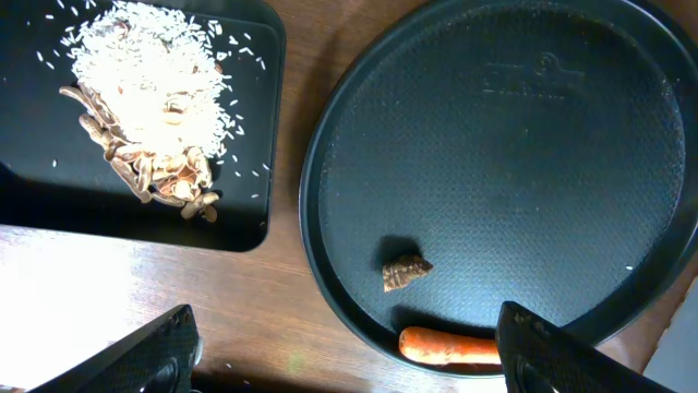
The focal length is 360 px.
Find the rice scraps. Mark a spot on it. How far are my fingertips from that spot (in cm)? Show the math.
Where the fingertips would meet: pixel (346, 322), depth ≈ 9.5 cm
Rice scraps: pixel (143, 75), depth ≈ 27.1 cm
Ahead = object depth − fingertip depth = 27.1 − 9.5 = 17.6 cm
Right of the fingertips ≈ -15.8 cm
Down from the fingertips ≈ -12.8 cm
Distance = √(ahead² + right² + down²) = √(17.6² + (-15.8)² + (-12.8)²) = 26.9 cm
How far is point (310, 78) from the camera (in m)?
0.287
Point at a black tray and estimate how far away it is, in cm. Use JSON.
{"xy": [32, 187], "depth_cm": 30.4}
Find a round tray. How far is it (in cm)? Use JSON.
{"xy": [524, 164], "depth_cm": 31.4}
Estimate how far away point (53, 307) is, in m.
0.342
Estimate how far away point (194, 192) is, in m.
0.303
